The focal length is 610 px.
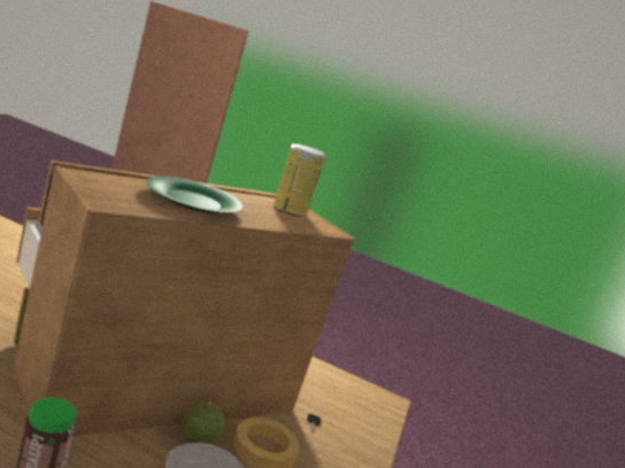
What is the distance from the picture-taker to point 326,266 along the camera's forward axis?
1080 mm

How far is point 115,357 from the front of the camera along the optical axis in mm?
903

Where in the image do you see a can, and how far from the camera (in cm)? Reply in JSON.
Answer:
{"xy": [299, 180], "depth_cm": 109.4}

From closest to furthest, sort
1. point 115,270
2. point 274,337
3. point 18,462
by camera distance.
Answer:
point 18,462 → point 115,270 → point 274,337

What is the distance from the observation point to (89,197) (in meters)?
0.841

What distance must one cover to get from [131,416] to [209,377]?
0.141 meters

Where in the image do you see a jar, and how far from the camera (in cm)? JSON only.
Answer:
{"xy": [43, 455], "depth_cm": 72.9}

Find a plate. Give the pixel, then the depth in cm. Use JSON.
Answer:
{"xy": [194, 195], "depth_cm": 101.7}

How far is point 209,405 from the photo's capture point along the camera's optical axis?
99.9cm

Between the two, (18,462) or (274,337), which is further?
(274,337)

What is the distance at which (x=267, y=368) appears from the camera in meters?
1.097

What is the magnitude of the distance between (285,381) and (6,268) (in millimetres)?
714

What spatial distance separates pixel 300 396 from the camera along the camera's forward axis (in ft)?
4.106

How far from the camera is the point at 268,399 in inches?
44.55

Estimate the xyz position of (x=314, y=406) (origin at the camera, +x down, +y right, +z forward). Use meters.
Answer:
(0.350, 0.002, 1.231)

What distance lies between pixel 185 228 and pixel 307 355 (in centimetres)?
39.2

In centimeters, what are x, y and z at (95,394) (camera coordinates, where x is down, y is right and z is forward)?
(24.6, -33.2, 90.9)

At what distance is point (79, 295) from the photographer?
0.830 m

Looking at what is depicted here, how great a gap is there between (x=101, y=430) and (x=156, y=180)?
411 mm
